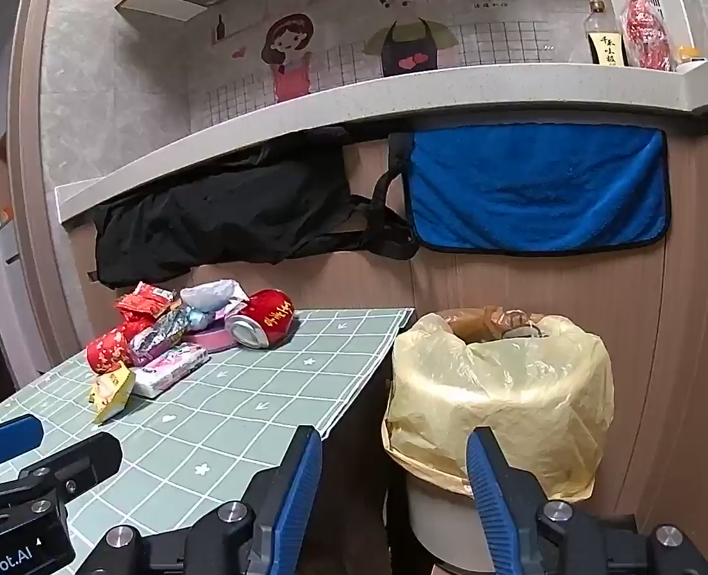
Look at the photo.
<question>How far is point (462, 461) from me, looking through this camera?</question>
<answer>I'd estimate 12.9 in.</answer>
<question>How far is point (333, 532) from me, looking through this camera?</question>
<answer>I'd estimate 11.1 in.</answer>
<question>How far is point (464, 173) from me, looking through this camera?</question>
<answer>I'd estimate 18.9 in.</answer>
<question>How far is point (371, 365) from me, looking through this camera?</question>
<answer>I'd estimate 16.6 in.</answer>
<question>How far is point (189, 504) from me, looking through this camera?</question>
<answer>I'd estimate 9.6 in.</answer>
<question>How far is point (519, 178) from me, looking through this camera?</question>
<answer>I'd estimate 17.9 in.</answer>
<question>Need depth of point (579, 545) from the camera.</question>
<answer>2.1 in from the camera.</answer>
